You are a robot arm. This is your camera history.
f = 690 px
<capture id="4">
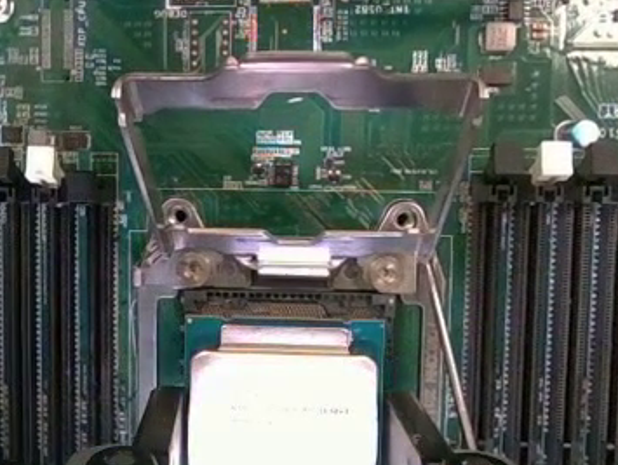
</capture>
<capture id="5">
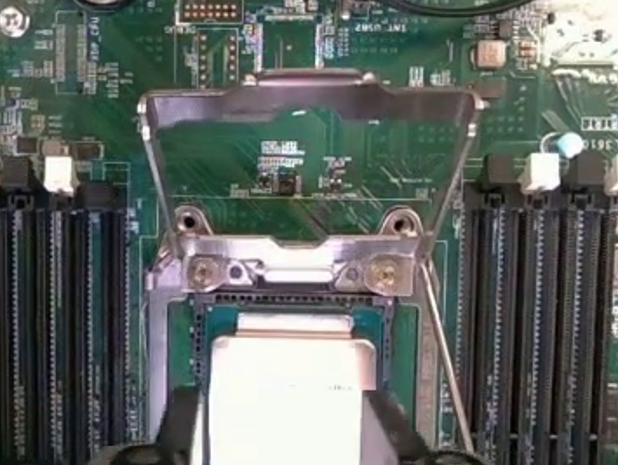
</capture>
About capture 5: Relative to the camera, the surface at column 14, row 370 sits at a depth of 17.7 centimetres.
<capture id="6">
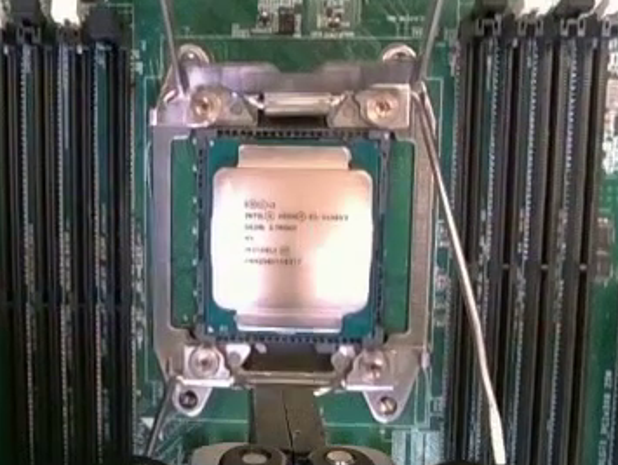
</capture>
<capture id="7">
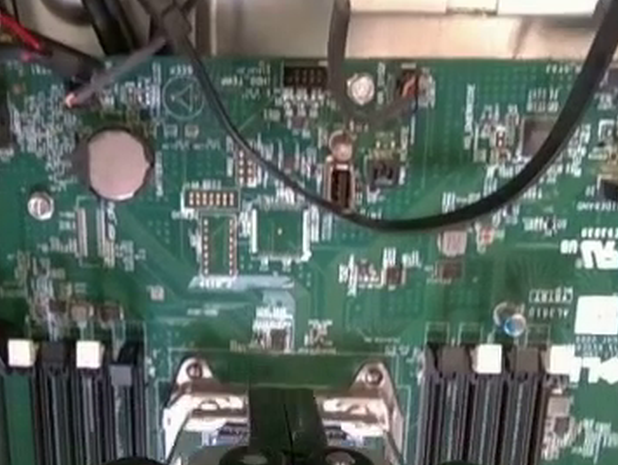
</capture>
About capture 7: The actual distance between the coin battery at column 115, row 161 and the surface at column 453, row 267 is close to 10.5 centimetres.
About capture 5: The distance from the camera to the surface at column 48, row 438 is 17.8 centimetres.
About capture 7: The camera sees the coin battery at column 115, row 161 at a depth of 19.3 centimetres.
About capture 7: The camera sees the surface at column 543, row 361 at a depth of 20.5 centimetres.
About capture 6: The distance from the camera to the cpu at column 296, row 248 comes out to 18.3 centimetres.
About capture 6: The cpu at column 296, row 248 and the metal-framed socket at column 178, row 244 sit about 3.3 centimetres from each other.
